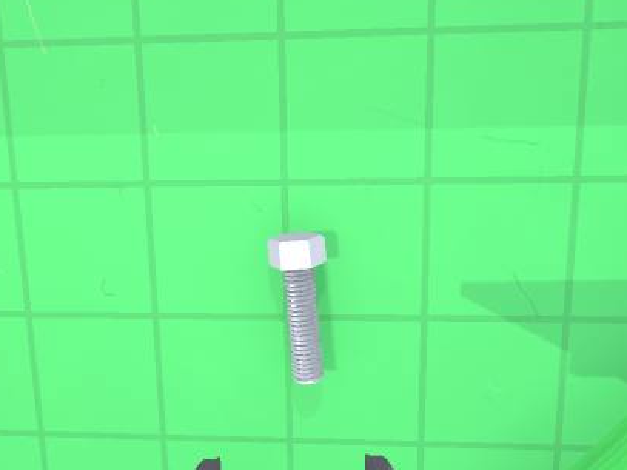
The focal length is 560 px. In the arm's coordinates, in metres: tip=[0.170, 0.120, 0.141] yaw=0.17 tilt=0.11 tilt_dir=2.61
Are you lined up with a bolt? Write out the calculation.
Bolt: pixel (301, 298)
Spot straight below the gripper: (317, 272)
Error right in the picture ~ -0.005 m
Error up in the picture ~ -0.006 m
Picture right, in the arm's axes = (cos(yaw), sin(yaw)) = (cos(0.17), sin(0.17)) = (0.986, 0.169)
Picture up, in the arm's axes = (-sin(yaw), cos(yaw)) = (-0.169, 0.986)
Move = error right * picture right + error up * picture up = -0.005 * (0.986, 0.169) + (-0.006) * (-0.169, 0.986) = (-0.004, -0.007) m
Goal = tip + move = (0.170, 0.120) + (-0.004, -0.007) = (0.166, 0.113) m
Length of the move = sqrt((-0.004)**2 + (-0.007)**2) = 0.008 m
Lined up (within 0.02 m)? 0.008 < 0.02, so yes
